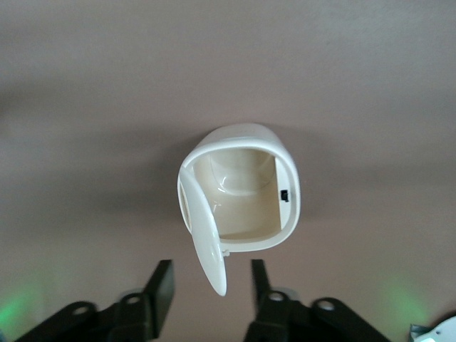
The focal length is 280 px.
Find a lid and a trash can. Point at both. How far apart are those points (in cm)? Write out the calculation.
Lid: at (206, 243), depth ≈ 27.7 cm
Trash can: at (288, 207), depth ≈ 29.7 cm
Difference in the image plane ≈ 9.3 cm
Depth difference = 29.7 − 27.7 = 2.0 cm
Distance = √(difference in the image plane² + depth difference²) = √(9.3² + 2.0²) = 9.5 cm
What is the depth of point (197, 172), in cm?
30.5
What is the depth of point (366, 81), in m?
0.370
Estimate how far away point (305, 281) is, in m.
0.492
